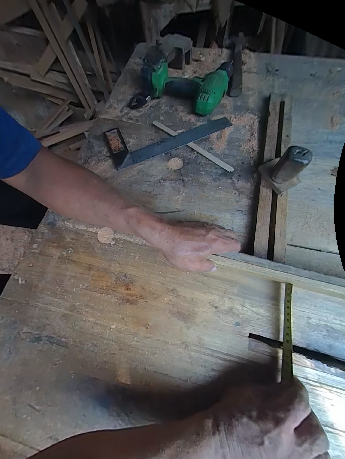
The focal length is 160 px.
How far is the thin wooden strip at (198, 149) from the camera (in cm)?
37.9
